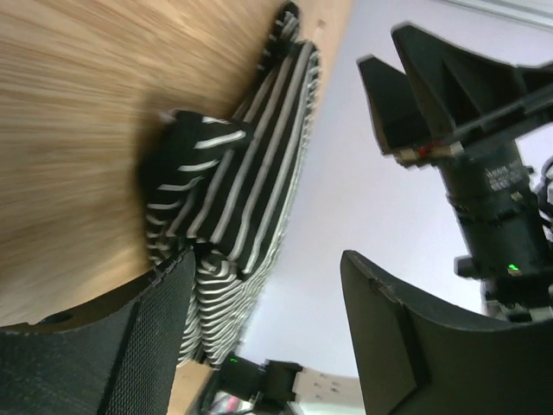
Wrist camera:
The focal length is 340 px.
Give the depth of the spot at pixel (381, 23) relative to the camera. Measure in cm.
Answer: Maybe 69.8 centimeters.
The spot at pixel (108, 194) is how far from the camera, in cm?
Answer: I'd estimate 12.5 centimeters.
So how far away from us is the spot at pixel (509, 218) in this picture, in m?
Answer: Estimated at 0.252 meters.
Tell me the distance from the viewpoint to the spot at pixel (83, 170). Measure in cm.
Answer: About 10.8 centimeters.
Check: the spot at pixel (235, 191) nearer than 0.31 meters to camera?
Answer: Yes.
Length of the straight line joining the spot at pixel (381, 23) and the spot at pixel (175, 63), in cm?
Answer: roughly 69.7 centimeters
